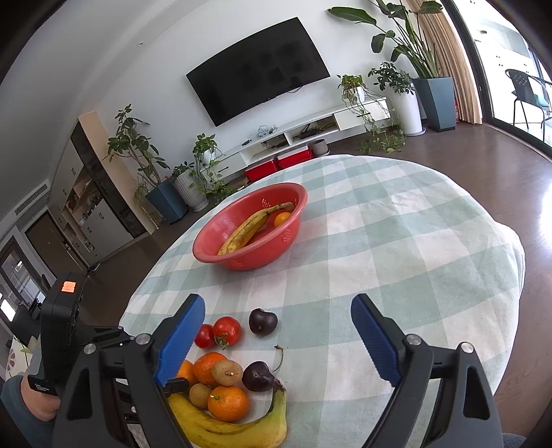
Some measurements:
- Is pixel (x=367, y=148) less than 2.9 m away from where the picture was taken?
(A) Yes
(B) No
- A
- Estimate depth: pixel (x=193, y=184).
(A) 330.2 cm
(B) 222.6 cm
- B
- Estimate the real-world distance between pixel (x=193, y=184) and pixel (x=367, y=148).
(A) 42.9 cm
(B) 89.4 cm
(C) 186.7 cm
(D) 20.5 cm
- C
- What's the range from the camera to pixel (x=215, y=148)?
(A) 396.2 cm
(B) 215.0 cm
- B
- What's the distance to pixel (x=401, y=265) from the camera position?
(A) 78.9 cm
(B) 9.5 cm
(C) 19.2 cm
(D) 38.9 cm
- C
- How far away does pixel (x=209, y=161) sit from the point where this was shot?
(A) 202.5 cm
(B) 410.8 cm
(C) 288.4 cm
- A
